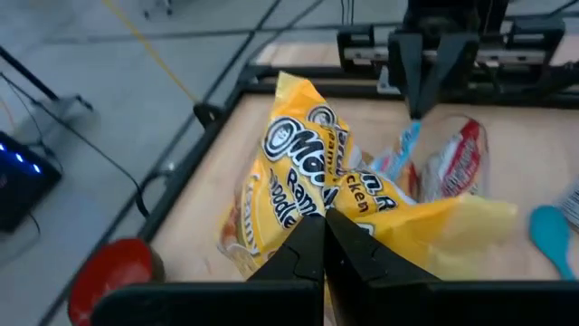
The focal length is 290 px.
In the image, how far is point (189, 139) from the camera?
195.5 centimetres

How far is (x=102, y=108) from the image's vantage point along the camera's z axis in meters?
2.546

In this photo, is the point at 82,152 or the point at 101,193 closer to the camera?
the point at 101,193

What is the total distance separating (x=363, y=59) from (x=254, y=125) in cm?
29.4

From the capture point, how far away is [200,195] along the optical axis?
1.617ft

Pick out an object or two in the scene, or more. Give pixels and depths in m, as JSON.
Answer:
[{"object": "packet", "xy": [335, 196], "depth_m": 0.118}]

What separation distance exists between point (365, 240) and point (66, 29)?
560.1 cm

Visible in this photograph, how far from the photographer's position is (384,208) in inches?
4.59

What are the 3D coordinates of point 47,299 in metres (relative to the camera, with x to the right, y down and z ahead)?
(-1.264, 0.690, 1.501)

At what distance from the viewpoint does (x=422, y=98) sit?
237mm

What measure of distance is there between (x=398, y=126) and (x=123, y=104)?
8.601 ft

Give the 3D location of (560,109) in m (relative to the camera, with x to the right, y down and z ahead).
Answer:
(0.378, -0.080, 0.408)

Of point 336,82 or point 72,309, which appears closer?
point 72,309

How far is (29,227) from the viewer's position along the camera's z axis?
187.1 centimetres

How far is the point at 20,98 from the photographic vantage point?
9.319 feet

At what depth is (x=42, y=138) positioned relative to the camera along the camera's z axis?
2246 millimetres

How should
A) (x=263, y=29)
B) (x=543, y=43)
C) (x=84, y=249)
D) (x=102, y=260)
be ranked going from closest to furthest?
(x=543, y=43)
(x=102, y=260)
(x=84, y=249)
(x=263, y=29)

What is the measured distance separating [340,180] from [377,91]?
42.0 cm
